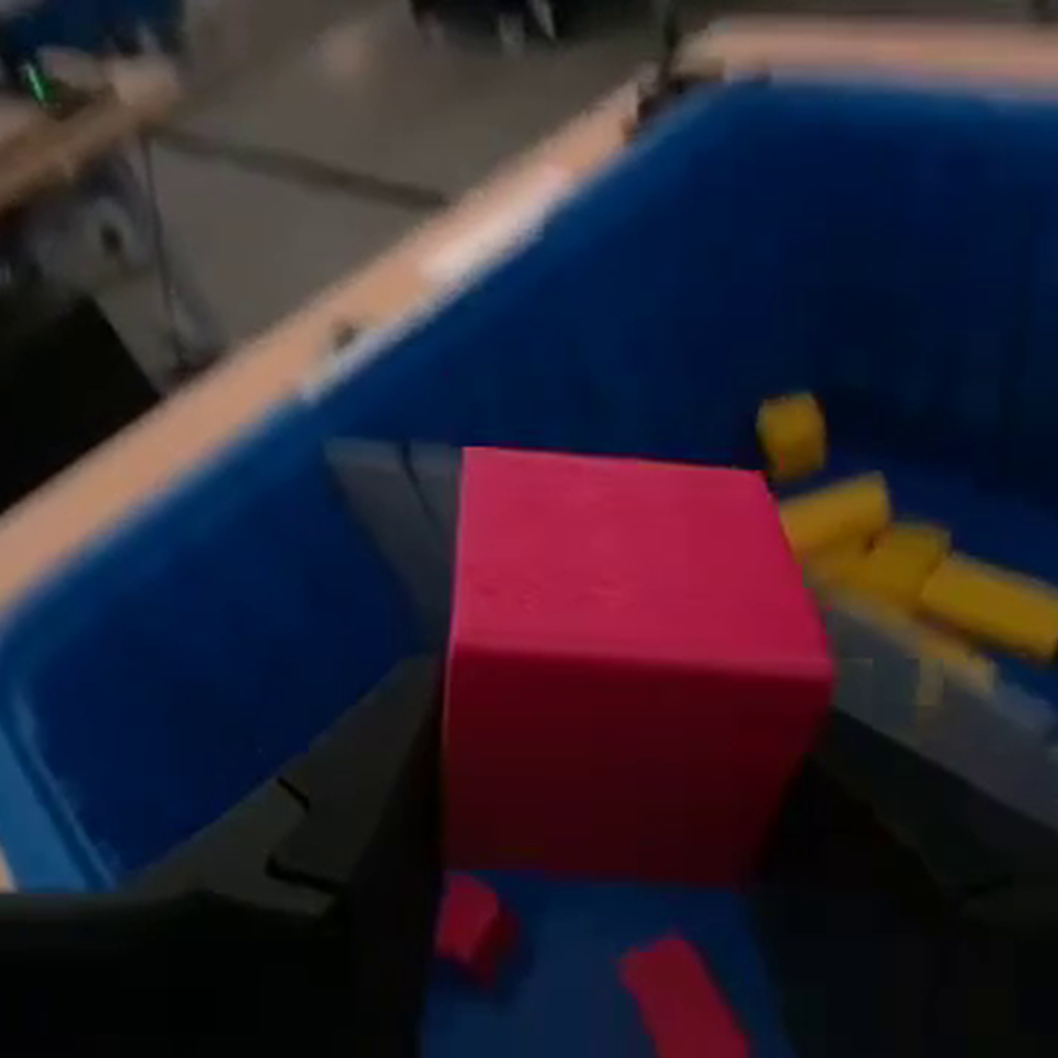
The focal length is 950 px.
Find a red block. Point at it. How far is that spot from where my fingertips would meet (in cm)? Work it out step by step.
Where the fingertips would meet: at (591, 704), depth ≈ 11.0 cm
Red block: at (630, 662), depth ≈ 7.7 cm
Forward = object depth - fingertip depth = 7.7 - 11.0 = -3.3 cm
Right of the fingertips ≈ 0.0 cm
Down from the fingertips ≈ -0.9 cm
Total distance = √(forward² + right² + down²) = √((-3.3)² + 0.0² + (-0.9)²) = 3.4 cm
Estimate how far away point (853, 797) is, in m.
0.07
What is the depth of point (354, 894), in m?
0.06
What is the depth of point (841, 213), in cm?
42.4
